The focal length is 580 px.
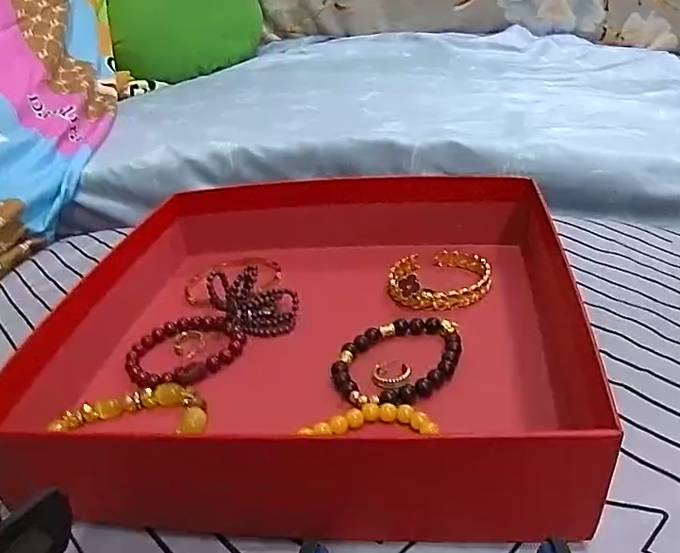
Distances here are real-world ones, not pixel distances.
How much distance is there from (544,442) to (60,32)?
0.863m

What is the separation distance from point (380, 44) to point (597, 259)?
2.955 feet

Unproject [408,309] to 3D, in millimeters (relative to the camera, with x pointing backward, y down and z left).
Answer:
(-316, 18, -37)

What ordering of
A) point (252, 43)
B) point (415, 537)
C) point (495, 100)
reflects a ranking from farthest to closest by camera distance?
point (252, 43)
point (495, 100)
point (415, 537)

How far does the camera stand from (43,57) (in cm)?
69.8

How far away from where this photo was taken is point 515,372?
0.834ft

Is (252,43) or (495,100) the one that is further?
(252,43)

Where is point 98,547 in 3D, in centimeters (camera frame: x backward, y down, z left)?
(-19.3, 9.7, 9.6)

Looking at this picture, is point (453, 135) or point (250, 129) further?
point (250, 129)

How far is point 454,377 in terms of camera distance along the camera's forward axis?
0.257 meters

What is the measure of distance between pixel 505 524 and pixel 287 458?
7.3 centimetres

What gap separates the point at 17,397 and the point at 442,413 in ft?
0.621

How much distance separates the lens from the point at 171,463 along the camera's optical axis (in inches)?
6.84

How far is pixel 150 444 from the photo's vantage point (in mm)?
171

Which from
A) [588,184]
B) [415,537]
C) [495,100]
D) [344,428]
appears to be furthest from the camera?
[495,100]

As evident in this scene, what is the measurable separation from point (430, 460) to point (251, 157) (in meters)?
0.429

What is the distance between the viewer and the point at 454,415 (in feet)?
0.765

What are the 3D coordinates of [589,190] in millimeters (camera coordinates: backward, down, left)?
(-474, -83, -212)

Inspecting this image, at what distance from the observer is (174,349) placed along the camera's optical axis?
0.303m

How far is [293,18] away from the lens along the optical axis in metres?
1.229

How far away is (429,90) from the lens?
0.719 m

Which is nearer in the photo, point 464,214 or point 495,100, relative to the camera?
point 464,214
